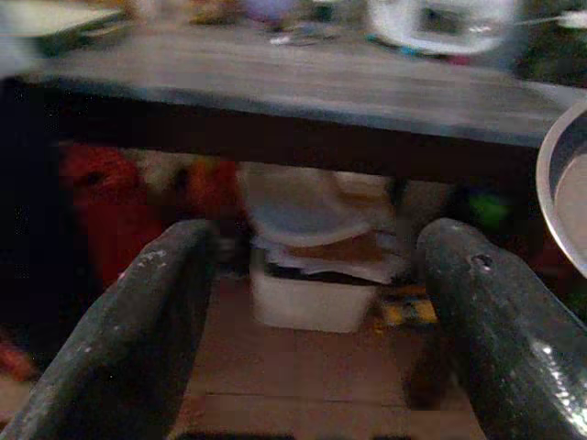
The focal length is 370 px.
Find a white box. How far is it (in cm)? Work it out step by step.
Position in the image: (303, 297)
Edge pixels: (250, 284), (363, 318)
Apparent size = √((363 − 250)² + (318 − 284)²) = 118 px
Physical size ≈ 28.6 cm
Distance from the camera = focal length × physical size ÷ apparent size = 370 × 28.6 ÷ 118 = 89.7 cm
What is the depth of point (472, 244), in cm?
8.1
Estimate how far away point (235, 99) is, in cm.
37.0
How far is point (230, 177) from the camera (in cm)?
90.7
